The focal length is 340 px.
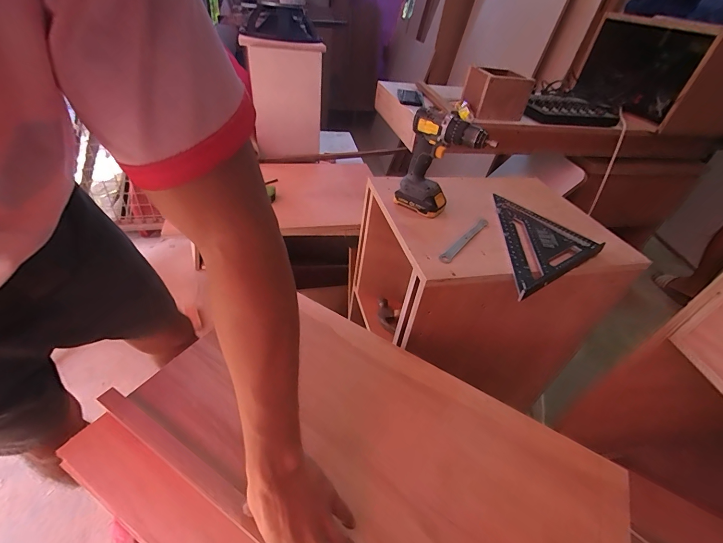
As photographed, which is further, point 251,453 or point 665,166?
point 665,166

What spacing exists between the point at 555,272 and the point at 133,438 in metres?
0.754

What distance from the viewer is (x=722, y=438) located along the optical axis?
980 millimetres

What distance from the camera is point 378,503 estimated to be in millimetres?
457

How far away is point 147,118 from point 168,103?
15mm

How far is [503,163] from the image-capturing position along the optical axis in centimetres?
129.5

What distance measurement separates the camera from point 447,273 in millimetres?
649

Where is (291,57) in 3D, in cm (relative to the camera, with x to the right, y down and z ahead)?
(-25.7, -78.1, 125.5)

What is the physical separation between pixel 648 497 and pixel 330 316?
4.074 feet

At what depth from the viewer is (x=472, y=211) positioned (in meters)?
0.840

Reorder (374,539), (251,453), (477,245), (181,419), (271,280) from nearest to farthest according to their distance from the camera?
(271,280) → (251,453) → (374,539) → (181,419) → (477,245)

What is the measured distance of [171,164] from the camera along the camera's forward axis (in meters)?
0.210

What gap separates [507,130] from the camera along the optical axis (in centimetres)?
116.8

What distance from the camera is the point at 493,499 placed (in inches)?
18.47

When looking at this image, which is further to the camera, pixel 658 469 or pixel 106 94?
pixel 658 469

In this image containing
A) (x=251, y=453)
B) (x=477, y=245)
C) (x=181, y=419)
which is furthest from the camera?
(x=477, y=245)

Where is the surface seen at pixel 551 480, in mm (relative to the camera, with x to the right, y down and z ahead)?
(276, 303, 498)

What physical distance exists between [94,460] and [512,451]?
1.942 ft

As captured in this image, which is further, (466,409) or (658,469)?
(658,469)

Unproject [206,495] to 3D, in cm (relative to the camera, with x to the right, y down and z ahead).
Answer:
(-19.7, 28.3, 43.4)

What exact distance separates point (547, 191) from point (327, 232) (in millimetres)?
658

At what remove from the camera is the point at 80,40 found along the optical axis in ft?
0.559

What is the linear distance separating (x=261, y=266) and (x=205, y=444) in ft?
1.130
